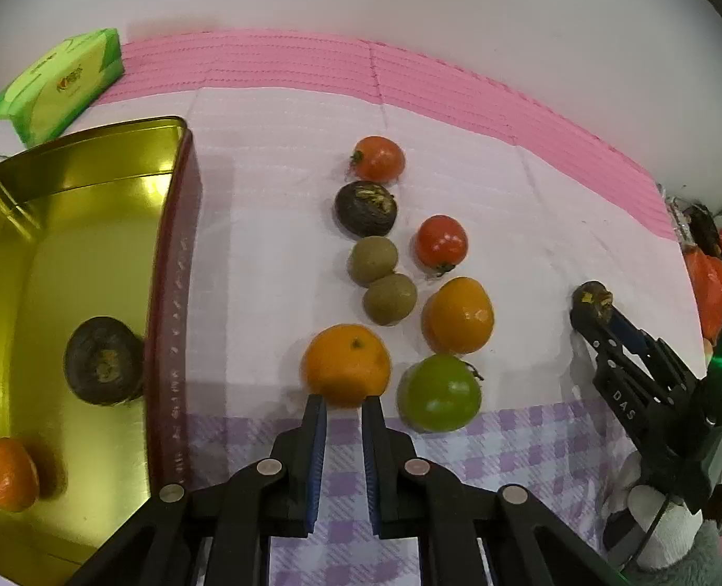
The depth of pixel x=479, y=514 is 57 mm.
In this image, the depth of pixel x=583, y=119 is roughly 373 mm.
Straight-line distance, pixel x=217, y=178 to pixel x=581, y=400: 295 mm.
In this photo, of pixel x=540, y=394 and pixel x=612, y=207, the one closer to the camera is pixel x=540, y=394.
